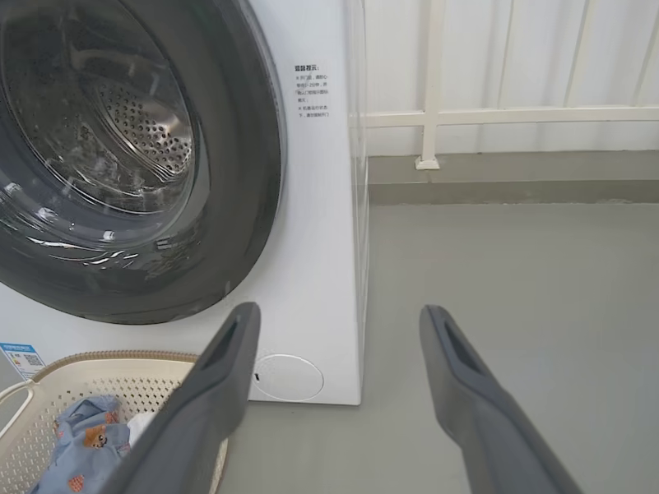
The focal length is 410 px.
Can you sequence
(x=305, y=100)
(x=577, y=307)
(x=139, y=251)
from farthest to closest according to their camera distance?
1. (x=577, y=307)
2. (x=139, y=251)
3. (x=305, y=100)

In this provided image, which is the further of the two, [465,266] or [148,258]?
[465,266]

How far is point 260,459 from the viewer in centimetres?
57.5

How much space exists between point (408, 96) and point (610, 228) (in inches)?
24.39

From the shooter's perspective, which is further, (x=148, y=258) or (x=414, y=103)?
(x=414, y=103)

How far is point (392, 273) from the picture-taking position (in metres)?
0.920

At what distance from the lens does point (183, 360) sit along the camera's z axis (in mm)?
579

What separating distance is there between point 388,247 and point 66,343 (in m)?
0.691

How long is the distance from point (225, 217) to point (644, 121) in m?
1.233

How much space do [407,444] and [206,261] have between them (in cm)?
37.8

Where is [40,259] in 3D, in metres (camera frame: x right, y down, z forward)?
(-0.347, 0.015, 0.488)

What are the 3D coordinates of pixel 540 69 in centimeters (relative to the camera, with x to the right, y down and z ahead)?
(57.0, -48.0, 110.9)

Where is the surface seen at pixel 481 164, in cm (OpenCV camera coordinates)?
(45.3, -24.5, 123.3)

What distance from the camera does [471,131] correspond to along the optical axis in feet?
4.214

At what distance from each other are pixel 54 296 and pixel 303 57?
0.422 m

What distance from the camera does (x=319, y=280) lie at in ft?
1.615

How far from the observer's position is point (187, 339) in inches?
22.55

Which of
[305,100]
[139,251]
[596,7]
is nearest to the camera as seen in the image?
[305,100]

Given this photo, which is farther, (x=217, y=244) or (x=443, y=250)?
(x=443, y=250)

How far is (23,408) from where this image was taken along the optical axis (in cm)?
53.5

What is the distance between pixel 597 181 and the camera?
1.094 m

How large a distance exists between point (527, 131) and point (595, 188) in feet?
0.918

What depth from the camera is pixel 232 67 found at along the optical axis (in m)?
0.336
